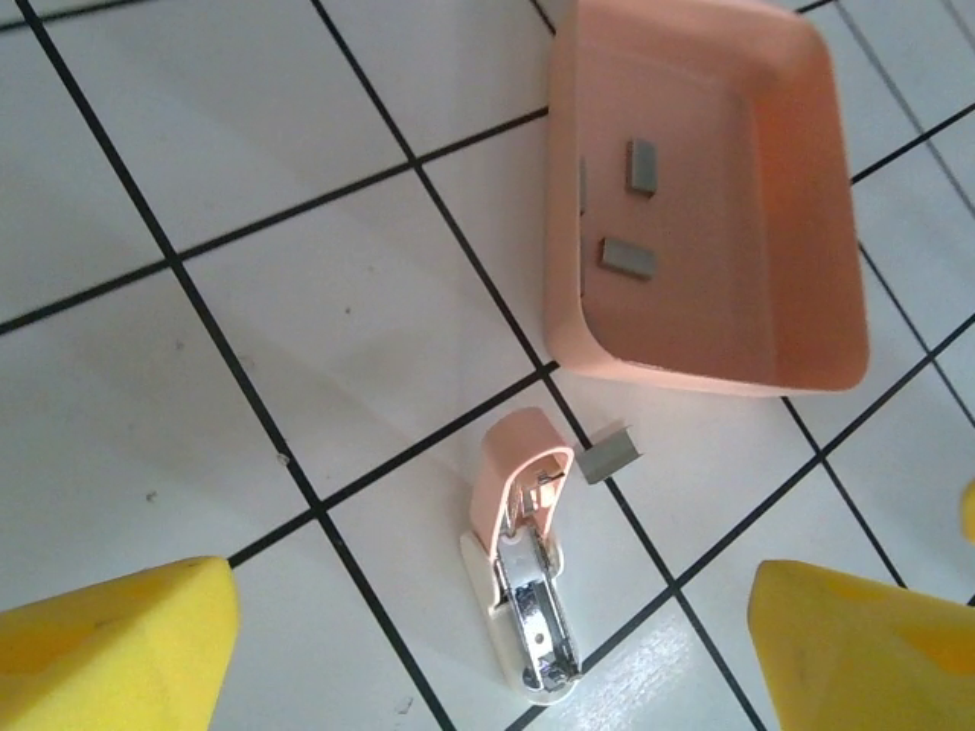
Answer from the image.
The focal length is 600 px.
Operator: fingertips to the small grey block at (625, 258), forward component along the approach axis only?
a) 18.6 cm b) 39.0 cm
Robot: a) 18.6 cm
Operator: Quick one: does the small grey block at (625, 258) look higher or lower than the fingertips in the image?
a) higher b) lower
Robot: a) higher
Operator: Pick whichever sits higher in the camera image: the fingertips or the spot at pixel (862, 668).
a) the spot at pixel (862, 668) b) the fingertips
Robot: b) the fingertips
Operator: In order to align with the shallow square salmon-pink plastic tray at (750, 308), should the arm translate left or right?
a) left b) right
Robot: b) right
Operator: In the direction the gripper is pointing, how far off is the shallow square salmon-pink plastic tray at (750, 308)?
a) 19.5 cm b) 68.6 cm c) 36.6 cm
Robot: a) 19.5 cm
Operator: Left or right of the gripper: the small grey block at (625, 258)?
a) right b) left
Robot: a) right
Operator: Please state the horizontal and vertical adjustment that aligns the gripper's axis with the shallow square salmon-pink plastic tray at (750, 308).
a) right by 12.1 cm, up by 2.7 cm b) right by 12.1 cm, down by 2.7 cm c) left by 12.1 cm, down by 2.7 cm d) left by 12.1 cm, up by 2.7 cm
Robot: b) right by 12.1 cm, down by 2.7 cm
